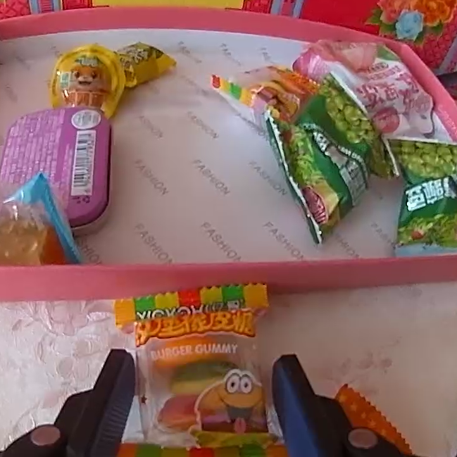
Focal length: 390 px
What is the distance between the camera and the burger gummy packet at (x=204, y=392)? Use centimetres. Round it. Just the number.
10
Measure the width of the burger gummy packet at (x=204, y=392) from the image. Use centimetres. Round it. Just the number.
4
